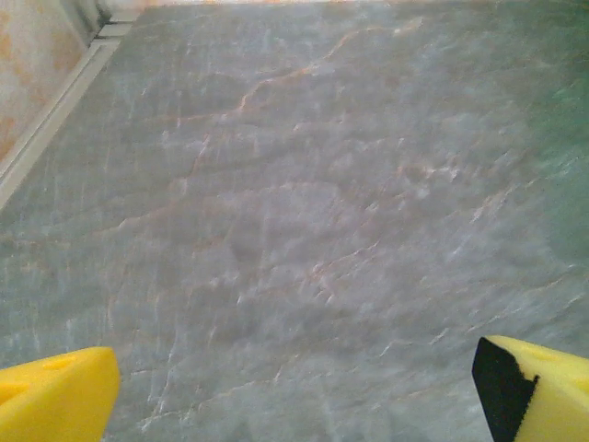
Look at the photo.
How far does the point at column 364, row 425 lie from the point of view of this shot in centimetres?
15.6 cm
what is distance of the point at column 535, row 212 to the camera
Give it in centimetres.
20.6 cm
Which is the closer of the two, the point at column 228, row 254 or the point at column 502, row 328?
the point at column 502, row 328
